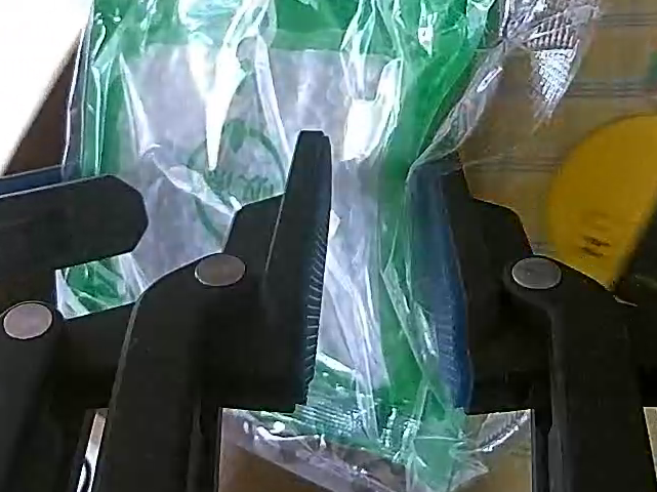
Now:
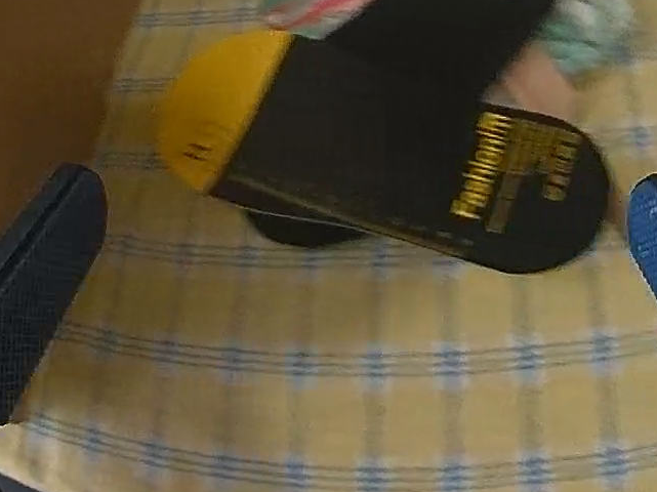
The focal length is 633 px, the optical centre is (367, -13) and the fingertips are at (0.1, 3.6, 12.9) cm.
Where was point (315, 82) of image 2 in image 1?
out of view
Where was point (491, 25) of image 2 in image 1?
out of view
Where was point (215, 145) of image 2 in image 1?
[614, 240]
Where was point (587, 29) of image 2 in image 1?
out of view
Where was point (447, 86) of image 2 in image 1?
out of view
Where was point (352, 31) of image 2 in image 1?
out of view
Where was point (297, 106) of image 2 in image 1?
out of view
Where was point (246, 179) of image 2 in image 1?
[647, 279]
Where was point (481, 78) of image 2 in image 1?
out of view
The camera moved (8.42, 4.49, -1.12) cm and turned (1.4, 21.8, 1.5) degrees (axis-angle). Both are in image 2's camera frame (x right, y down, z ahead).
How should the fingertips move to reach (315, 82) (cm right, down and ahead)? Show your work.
In image 1: out of view, so can't triangulate
Estimated depth ≈ 29.7 cm
Right of the camera = (x - centre x) * depth / focal length = (315 - 367) * 29.7 / 633 = -2.4 cm
Down from the camera = (y - centre y) * depth / focal length = (82 - (-13)) * 29.7 / 633 = 4.5 cm
From the fingertips = (right, down, depth) - fingertips = (-2.4, 4.5, 29.7) - (0.1, 3.6, 12.9) = (-2.5, 0.9, 16.8) cm
Between the fingers? no
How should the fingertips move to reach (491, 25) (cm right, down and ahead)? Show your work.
In image 1: out of view, so can't triangulate
Estimated depth ≈ 29.9 cm
Right of the camera = (x - centre x) * depth / focal length = (491 - 367) * 29.9 / 633 = 5.9 cm
Down from the camera = (y - centre y) * depth / focal length = (25 - (-13)) * 29.9 / 633 = 1.8 cm
From the fingertips = (right, down, depth) - fingertips = (5.9, 1.8, 29.9) - (0.1, 3.6, 12.9) = (5.8, -1.8, 17.0) cm
Between the fingers? no
